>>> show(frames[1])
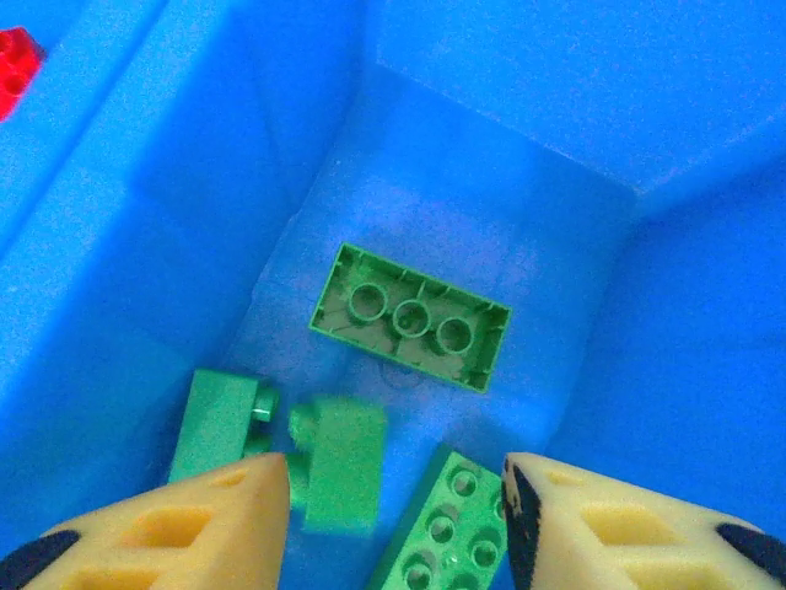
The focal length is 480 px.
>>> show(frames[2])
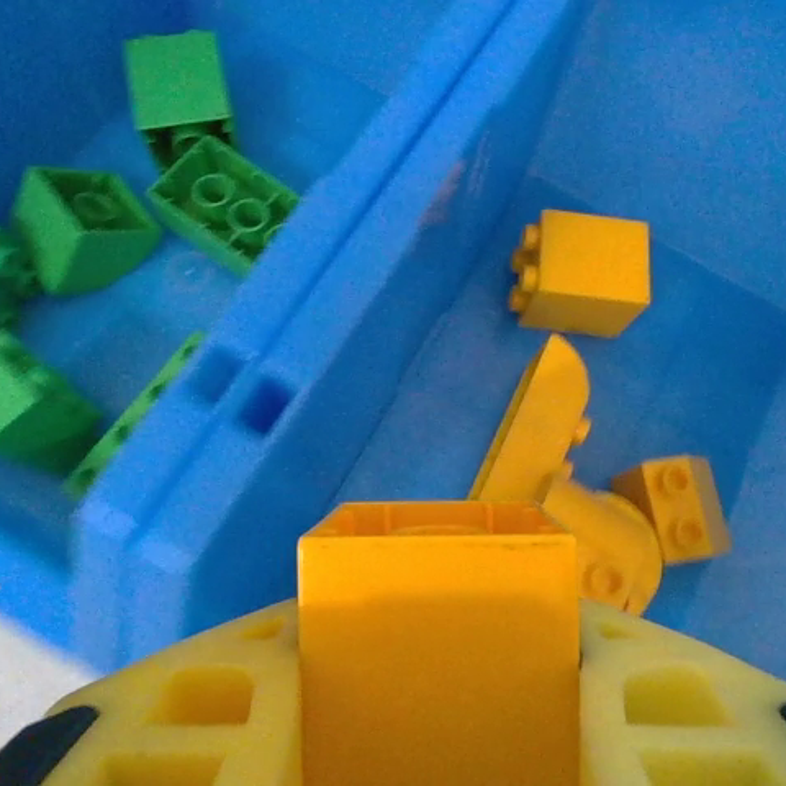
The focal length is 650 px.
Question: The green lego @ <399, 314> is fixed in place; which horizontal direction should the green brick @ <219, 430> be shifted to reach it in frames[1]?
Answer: Right

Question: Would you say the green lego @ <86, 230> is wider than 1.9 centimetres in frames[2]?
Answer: Yes

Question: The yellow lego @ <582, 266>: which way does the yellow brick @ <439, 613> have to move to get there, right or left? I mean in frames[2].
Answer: Right

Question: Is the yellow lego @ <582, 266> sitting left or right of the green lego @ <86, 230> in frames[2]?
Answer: Right

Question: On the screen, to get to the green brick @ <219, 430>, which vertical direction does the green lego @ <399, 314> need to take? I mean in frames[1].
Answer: Down

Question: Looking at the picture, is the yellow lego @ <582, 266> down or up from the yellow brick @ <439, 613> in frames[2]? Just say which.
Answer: Up

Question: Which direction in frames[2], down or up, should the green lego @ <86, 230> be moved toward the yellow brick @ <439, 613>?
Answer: Down

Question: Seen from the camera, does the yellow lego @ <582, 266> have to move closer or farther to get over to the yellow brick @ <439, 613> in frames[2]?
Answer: Closer

